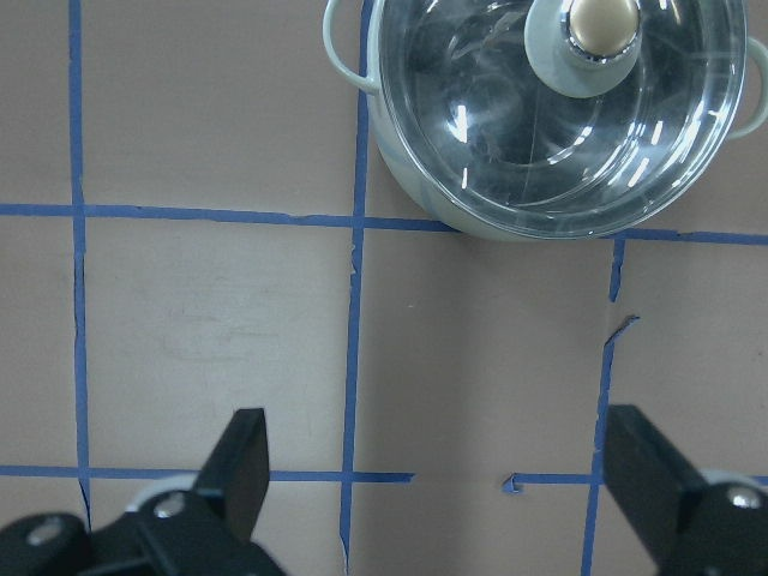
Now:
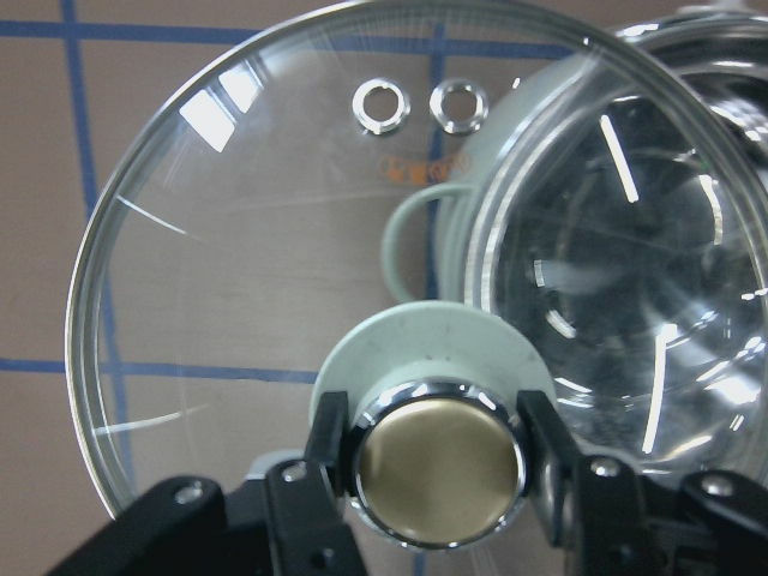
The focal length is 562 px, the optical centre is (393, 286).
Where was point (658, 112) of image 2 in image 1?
out of view
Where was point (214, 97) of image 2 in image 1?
out of view
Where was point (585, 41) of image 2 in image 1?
out of view
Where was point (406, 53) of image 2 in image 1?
out of view
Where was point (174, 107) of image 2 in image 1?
out of view
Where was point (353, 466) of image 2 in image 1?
moved
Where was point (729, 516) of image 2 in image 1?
on the gripper
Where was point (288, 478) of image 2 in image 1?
on the gripper
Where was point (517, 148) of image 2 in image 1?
out of view
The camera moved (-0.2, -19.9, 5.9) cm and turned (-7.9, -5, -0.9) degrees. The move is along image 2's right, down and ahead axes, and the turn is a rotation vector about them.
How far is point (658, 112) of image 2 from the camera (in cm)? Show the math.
Same point in image 1: out of view, so can't triangulate
Depth ≈ 18.7 cm
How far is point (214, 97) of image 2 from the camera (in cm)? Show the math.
Same point in image 1: out of view, so can't triangulate
Depth ≈ 18.7 cm
